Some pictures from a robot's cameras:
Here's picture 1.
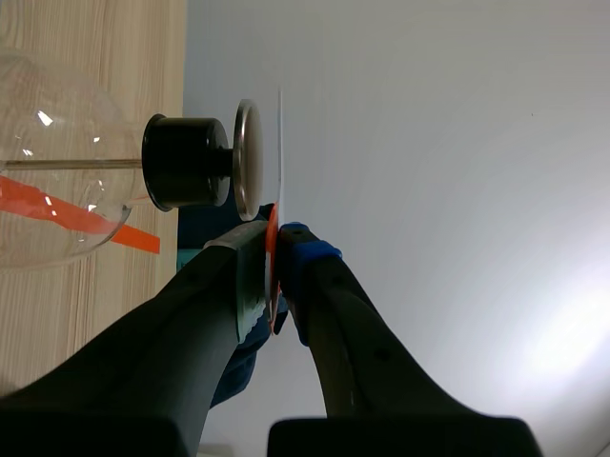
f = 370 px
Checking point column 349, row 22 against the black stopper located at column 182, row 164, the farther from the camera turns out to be point column 349, row 22.
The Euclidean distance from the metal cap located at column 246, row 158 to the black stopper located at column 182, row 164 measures 0.9 inches.
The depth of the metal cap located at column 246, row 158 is 5.6 inches.
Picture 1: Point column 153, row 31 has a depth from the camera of 17.2 inches.
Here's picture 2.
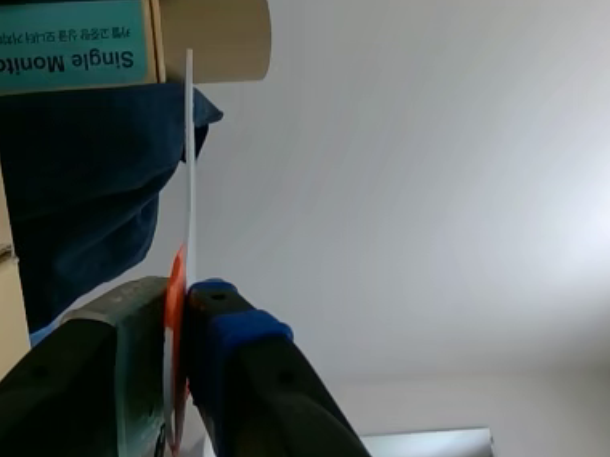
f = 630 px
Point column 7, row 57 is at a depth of 19.2 inches.
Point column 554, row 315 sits 83.1 inches from the camera.
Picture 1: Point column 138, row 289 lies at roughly 15.3 inches from the camera.
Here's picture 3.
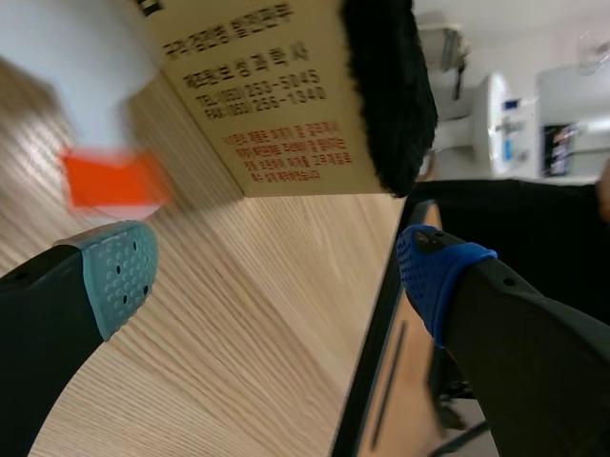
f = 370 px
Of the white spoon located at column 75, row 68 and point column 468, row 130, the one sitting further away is point column 468, row 130.
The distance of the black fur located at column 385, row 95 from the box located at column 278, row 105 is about 2.0 inches.
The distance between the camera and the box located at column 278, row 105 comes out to 6.8 inches.
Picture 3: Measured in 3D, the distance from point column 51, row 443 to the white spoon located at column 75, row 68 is 6.4 inches.
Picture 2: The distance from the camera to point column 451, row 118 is 51.8 inches.
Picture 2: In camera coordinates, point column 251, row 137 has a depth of 51.8 inches.
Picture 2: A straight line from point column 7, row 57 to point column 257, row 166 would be 35.9 inches long.
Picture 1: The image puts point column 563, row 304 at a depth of 52.1 inches.
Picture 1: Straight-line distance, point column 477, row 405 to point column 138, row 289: 70.0 inches.
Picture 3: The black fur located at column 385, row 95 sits 6.2 inches from the camera.
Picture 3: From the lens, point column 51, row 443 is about 6.1 inches away.
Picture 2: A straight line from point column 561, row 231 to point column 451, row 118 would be 22.4 inches long.
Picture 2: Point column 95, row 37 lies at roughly 19.8 inches from the camera.
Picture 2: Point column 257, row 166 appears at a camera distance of 54.7 inches.
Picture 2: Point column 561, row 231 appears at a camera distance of 66.4 inches.
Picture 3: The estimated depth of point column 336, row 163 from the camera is 7.3 inches.
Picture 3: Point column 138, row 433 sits 7.5 inches from the camera.
